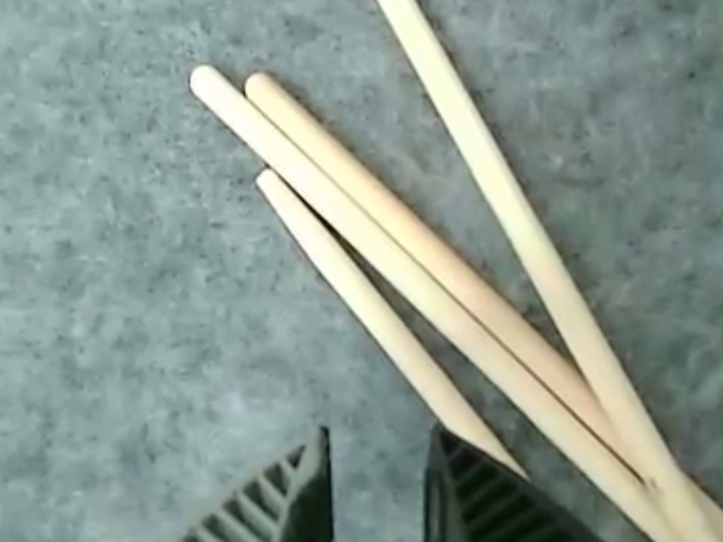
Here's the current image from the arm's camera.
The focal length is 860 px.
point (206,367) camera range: 15.5 cm
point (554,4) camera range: 15.3 cm
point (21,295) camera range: 16.1 cm
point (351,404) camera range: 15.1 cm
